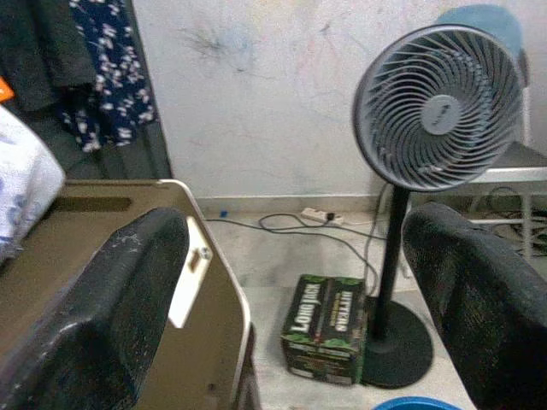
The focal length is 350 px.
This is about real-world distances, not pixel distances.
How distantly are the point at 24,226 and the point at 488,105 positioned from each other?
63.2cm

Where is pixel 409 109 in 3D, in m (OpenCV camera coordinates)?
(0.212, -0.153, 0.549)

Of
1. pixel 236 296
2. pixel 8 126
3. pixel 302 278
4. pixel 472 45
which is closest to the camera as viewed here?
pixel 8 126

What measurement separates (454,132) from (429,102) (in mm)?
66

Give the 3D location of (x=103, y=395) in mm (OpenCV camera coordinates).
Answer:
(-31, 34, 62)

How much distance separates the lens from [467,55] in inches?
20.95

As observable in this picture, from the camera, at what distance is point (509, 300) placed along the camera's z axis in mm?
60

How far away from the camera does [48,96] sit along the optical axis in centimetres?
77.5

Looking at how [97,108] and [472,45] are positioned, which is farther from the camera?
[97,108]

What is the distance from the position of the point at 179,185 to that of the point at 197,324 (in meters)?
0.135

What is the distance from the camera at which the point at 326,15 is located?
1212mm

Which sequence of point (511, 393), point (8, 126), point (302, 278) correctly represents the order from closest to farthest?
point (511, 393) → point (8, 126) → point (302, 278)

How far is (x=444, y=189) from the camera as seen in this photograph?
1.916 feet

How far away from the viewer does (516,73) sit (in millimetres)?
531

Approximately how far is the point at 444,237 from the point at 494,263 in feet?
0.052

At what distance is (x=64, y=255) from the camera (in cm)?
28.3

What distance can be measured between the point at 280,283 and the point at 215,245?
0.838 metres

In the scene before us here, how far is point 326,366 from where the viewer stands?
85.5 cm

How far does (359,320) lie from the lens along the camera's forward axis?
86.6cm

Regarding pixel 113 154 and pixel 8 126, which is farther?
pixel 113 154

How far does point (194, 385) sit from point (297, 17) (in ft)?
4.086

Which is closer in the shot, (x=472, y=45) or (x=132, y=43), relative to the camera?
(x=472, y=45)

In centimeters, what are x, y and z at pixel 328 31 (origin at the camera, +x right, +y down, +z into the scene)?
(18.6, -62.4, 123.2)
